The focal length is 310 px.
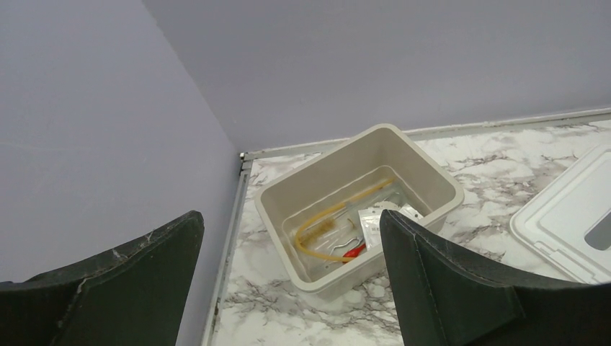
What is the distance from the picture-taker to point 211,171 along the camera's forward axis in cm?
71.0

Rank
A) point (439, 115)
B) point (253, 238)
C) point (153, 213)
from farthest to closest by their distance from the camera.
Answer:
point (439, 115), point (253, 238), point (153, 213)

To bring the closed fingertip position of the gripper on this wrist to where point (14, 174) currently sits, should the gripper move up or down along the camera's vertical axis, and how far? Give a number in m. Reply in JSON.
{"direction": "up", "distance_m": 0.022}

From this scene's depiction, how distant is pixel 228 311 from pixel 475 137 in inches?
24.97

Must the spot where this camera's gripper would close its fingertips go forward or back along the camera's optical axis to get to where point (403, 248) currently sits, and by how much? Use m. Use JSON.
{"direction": "back", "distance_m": 0.034}

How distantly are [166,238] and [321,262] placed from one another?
1.677 ft

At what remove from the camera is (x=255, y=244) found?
2.157ft

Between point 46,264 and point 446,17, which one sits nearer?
point 46,264

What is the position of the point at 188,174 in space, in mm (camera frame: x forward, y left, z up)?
(622, 239, 4)

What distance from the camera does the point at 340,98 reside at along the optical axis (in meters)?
0.69

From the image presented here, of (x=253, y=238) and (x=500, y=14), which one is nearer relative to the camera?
(x=500, y=14)

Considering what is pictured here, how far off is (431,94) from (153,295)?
0.69m

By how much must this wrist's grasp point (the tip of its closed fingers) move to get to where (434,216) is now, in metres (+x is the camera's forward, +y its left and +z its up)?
(0.297, -0.188, -0.038)

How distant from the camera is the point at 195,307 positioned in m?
0.59

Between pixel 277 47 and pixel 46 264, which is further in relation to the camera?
pixel 277 47

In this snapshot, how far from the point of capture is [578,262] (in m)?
0.48

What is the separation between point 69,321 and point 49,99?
16.44 inches

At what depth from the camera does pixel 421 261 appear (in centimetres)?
9.8

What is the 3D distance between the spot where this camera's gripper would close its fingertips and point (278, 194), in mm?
424

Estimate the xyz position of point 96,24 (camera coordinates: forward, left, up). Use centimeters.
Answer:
(44.5, 30.5, 22.0)

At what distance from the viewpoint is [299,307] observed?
557 mm

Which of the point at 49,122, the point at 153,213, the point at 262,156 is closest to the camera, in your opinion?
the point at 49,122

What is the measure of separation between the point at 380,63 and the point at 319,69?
4.78 inches

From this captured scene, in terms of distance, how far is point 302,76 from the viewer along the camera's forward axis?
65.5 cm

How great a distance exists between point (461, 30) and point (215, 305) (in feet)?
2.27

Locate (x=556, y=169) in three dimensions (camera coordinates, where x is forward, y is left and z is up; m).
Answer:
(0.603, -0.485, 0.015)

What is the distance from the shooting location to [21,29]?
1.137 ft
